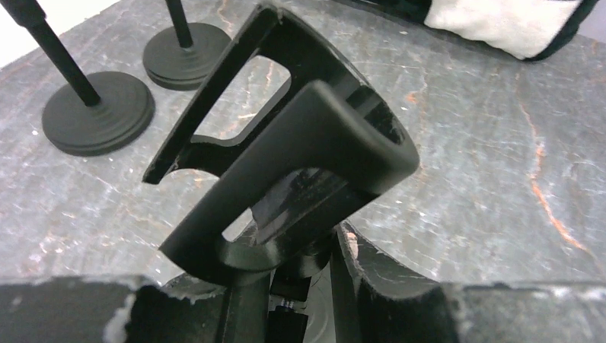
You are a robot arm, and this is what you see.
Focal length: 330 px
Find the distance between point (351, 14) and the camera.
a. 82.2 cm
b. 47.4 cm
b
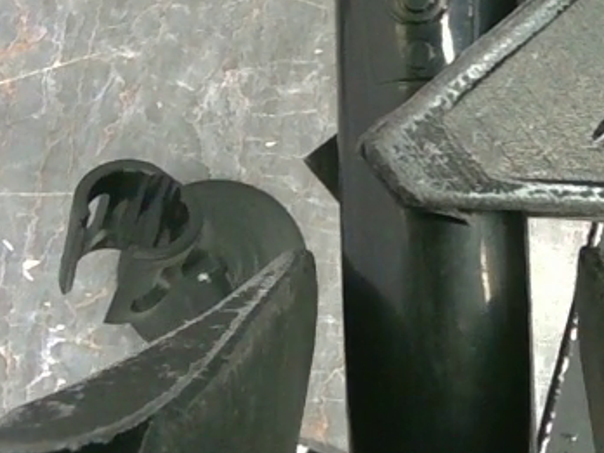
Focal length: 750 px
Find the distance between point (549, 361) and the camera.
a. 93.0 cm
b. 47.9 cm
b
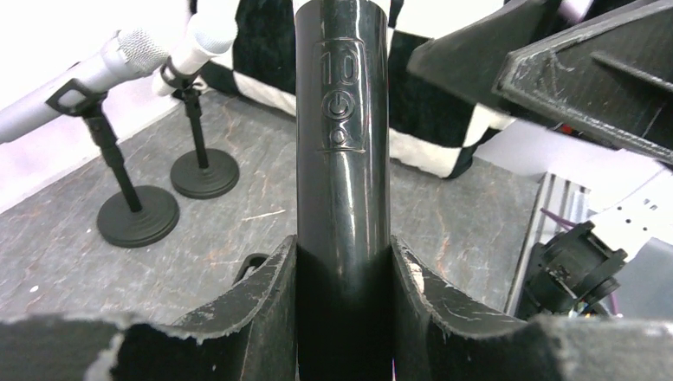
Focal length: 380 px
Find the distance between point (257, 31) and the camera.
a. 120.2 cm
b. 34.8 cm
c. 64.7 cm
c
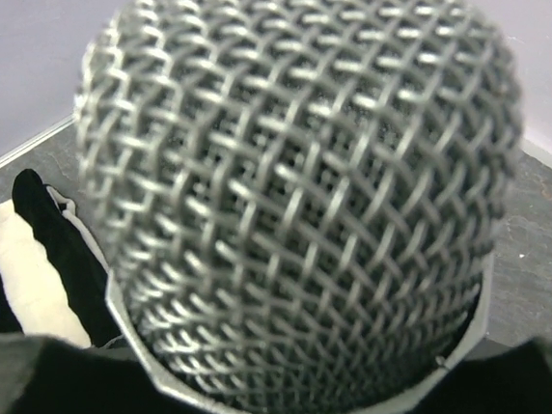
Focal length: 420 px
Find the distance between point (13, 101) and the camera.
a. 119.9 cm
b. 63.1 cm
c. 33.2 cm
b
